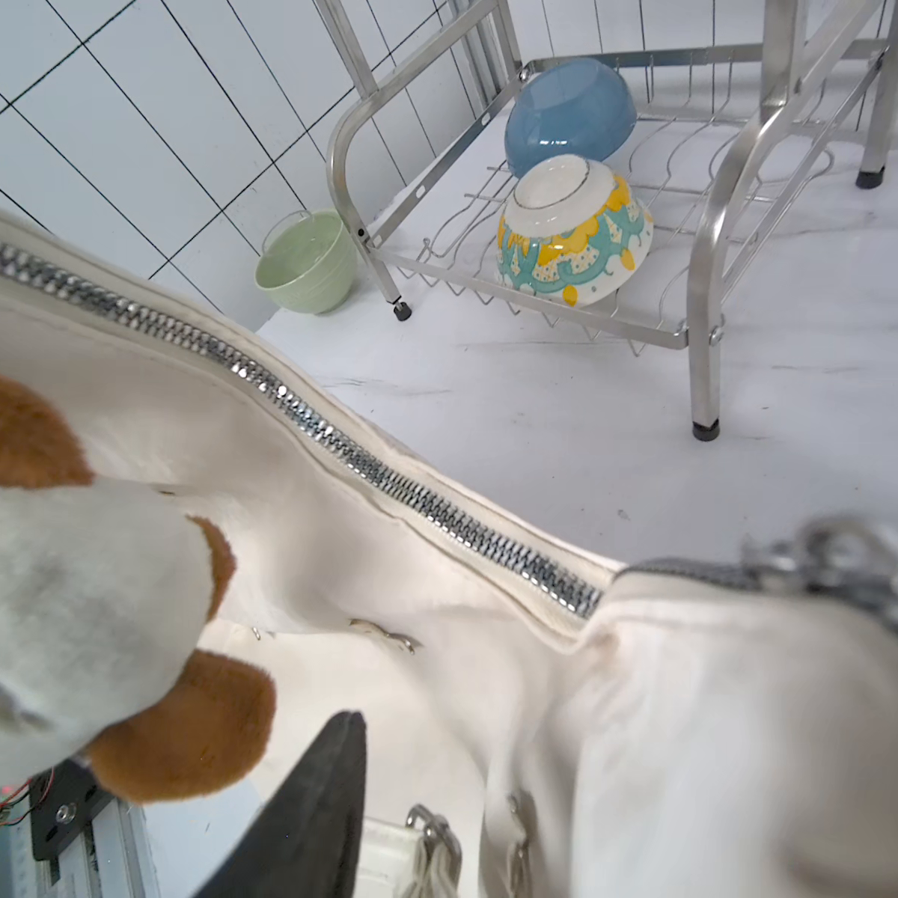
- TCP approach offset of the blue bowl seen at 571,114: 403 mm.
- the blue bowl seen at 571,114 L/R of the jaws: Right.
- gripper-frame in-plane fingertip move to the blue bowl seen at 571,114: 69 mm right, 132 mm up.
